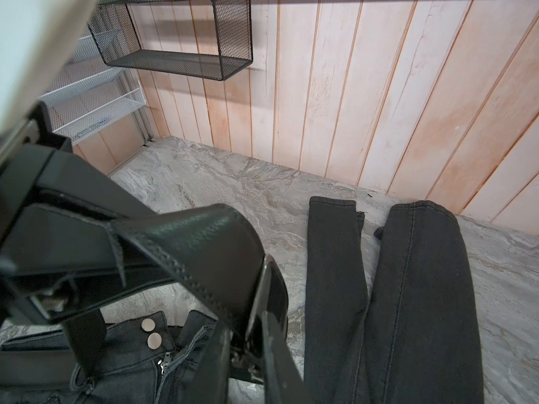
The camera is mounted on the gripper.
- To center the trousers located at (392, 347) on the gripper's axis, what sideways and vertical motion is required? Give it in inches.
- 7.7 inches right, 8.6 inches down
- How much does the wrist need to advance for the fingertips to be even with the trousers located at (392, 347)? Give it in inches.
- 5.2 inches
